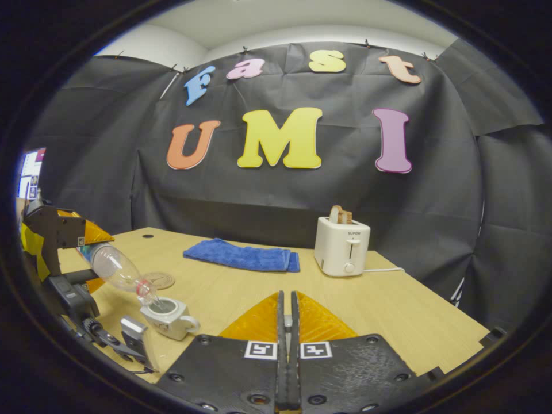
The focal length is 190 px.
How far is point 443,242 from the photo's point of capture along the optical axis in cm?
54.1

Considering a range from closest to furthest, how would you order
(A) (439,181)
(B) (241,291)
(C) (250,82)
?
1. (B) (241,291)
2. (A) (439,181)
3. (C) (250,82)

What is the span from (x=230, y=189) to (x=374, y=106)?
74.4 centimetres

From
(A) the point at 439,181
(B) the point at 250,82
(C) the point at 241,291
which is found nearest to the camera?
(C) the point at 241,291

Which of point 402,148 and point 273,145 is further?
point 273,145

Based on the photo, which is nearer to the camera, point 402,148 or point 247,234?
point 402,148

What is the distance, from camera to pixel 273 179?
769 mm

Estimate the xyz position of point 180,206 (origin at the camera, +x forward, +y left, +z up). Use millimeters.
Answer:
(858, 474, 15)

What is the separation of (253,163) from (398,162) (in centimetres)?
58.9

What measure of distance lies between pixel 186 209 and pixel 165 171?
0.858ft

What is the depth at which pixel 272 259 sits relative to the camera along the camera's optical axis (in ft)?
1.886

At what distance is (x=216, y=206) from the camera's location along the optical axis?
0.826 m

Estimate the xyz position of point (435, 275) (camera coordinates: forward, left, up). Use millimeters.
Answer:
(546, -687, -314)

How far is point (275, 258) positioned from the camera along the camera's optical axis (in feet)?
1.885

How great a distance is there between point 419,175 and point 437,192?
11.5 cm

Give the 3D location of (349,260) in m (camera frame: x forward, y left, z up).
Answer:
(0.464, -0.197, -0.158)

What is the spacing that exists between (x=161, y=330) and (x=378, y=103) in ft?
3.308

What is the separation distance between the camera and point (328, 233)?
50.5cm

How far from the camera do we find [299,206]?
741 mm

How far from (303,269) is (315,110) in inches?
27.61

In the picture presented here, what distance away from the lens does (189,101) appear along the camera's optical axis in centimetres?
85.3

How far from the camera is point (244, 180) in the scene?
803mm

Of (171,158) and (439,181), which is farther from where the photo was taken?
(171,158)
